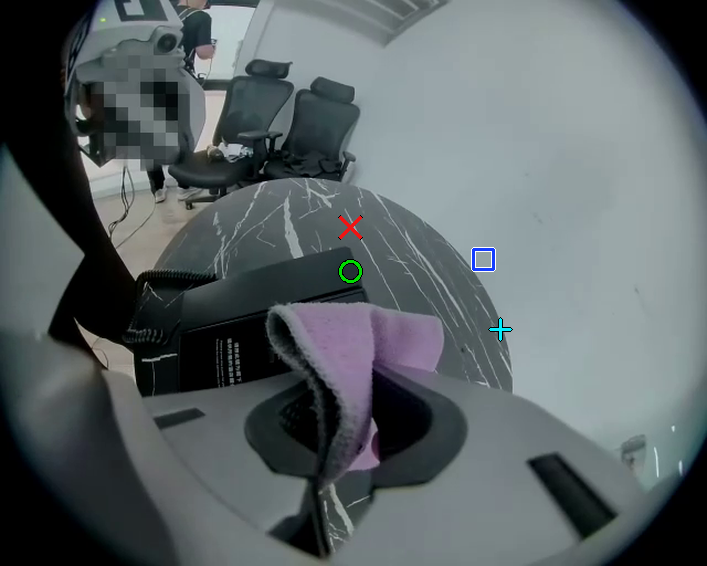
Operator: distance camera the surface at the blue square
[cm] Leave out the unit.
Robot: 51.1
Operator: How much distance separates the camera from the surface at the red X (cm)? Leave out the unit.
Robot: 36.5
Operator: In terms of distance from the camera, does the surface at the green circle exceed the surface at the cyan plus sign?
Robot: No
